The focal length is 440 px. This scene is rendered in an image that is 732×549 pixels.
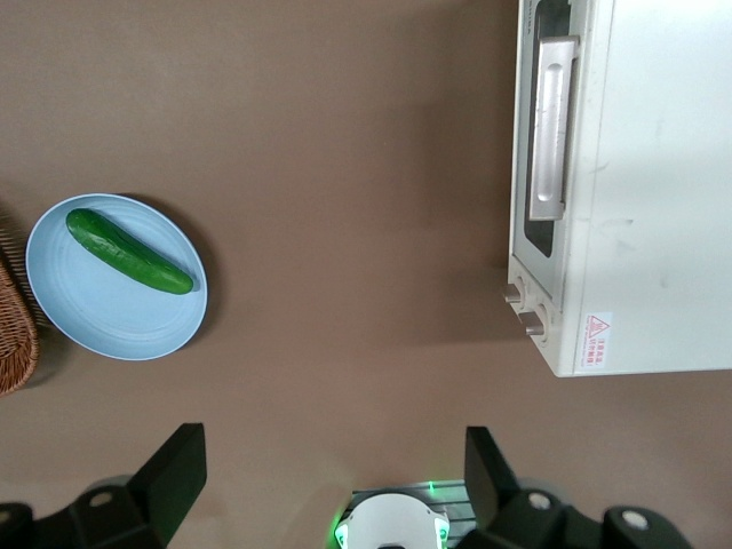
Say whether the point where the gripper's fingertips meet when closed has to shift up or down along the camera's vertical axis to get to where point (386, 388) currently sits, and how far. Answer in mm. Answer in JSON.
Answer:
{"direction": "down", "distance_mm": 110}

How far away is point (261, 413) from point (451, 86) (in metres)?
0.51

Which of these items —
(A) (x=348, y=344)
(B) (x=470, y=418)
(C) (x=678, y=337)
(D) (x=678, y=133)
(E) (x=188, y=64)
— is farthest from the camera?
(B) (x=470, y=418)

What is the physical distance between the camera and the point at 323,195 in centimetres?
53.5

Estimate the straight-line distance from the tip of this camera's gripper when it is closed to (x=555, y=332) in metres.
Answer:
0.29

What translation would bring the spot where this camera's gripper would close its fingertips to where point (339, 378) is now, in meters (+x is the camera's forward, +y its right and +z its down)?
(0.476, -0.036, 0.094)

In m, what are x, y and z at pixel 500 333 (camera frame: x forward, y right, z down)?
(0.606, 0.178, 0.080)

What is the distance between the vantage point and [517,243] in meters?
0.51

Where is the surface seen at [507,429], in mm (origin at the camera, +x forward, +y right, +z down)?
(667, 207, 235)

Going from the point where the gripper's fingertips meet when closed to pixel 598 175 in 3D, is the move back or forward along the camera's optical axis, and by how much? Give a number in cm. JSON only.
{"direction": "forward", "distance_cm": 17.0}

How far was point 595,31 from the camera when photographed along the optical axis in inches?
11.51

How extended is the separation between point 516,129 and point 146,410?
0.63 metres

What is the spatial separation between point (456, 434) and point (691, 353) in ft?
1.21

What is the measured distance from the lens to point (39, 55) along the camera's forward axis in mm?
477

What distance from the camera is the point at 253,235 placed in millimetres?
552

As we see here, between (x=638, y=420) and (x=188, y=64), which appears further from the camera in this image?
(x=638, y=420)

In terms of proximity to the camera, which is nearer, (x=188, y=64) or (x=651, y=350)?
(x=651, y=350)

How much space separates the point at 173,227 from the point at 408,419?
422mm

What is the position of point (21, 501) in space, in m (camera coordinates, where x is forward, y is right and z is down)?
(0.713, -0.570, 0.369)

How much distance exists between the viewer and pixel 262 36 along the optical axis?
0.47 meters

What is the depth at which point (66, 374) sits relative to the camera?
626 millimetres

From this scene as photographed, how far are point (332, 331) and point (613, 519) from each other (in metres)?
0.53

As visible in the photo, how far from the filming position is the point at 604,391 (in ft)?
2.11

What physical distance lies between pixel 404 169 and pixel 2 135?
46.8 cm

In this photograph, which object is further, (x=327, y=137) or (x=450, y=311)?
(x=450, y=311)

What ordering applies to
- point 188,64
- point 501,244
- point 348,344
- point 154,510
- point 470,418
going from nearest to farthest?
point 154,510 → point 188,64 → point 501,244 → point 348,344 → point 470,418

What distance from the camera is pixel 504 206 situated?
54.1 centimetres
